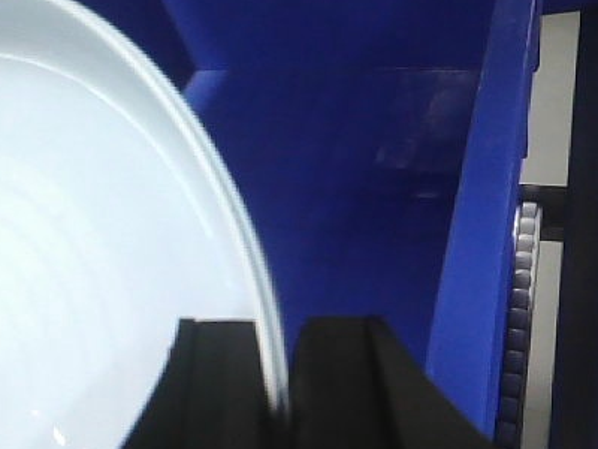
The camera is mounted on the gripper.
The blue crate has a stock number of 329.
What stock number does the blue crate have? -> Stock number 329
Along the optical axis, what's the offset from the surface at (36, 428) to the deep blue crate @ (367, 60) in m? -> About 0.463m
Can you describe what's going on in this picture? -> A close-up view looks down into a deep blue crate, with a large pale, rounded object filling much of the left side. Dark, blurry gripper fingers reach in from the bottom edge. Along the right, outside the crate, there is a column of small grey rollers beside a black strip.
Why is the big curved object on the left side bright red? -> It isn't red; the big curved object on the left is a pale whitish colour.
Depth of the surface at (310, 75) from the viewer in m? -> About 0.638m
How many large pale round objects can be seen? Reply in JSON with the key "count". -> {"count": 1}
